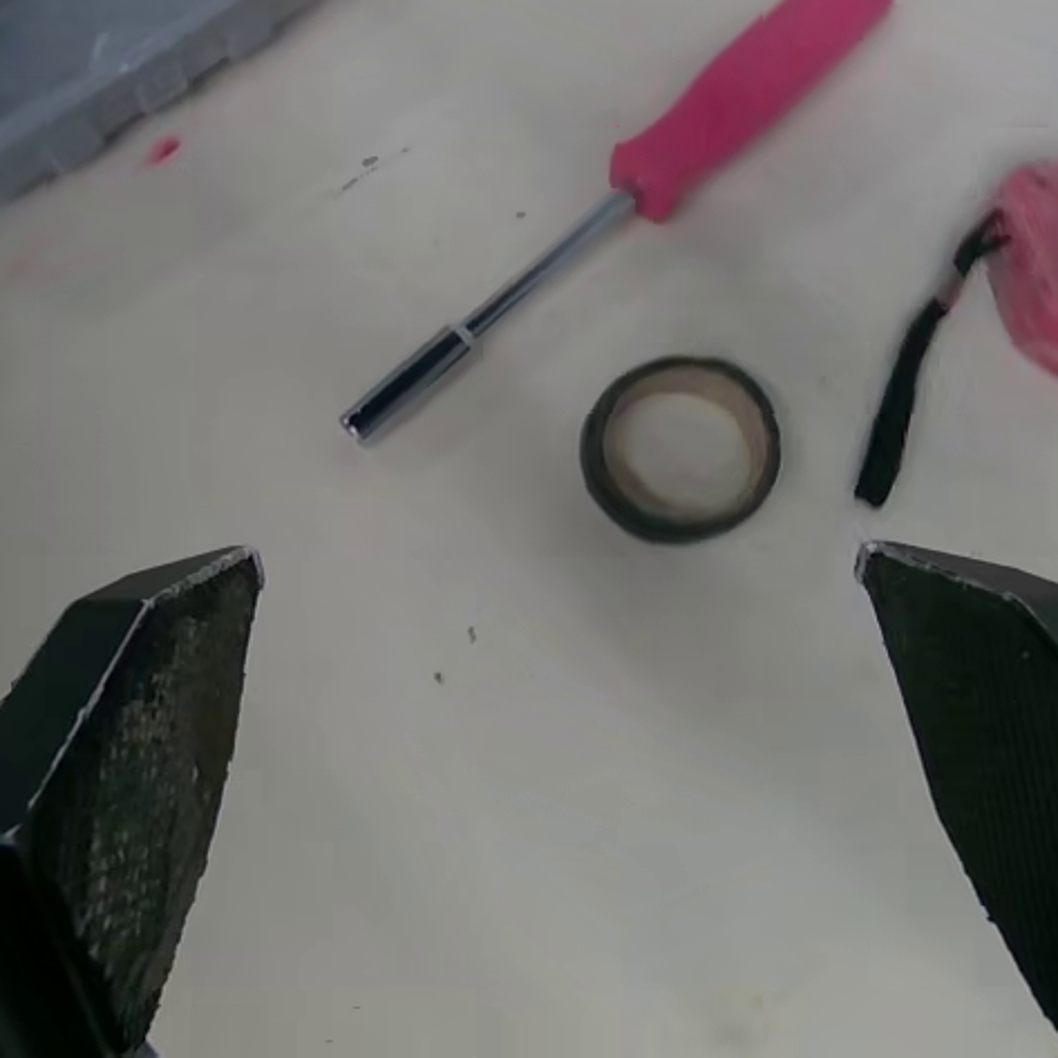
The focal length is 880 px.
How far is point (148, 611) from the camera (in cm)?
7.1
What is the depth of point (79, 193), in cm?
21.7
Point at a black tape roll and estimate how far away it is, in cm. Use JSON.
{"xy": [627, 499], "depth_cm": 20.2}
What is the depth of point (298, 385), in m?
0.206
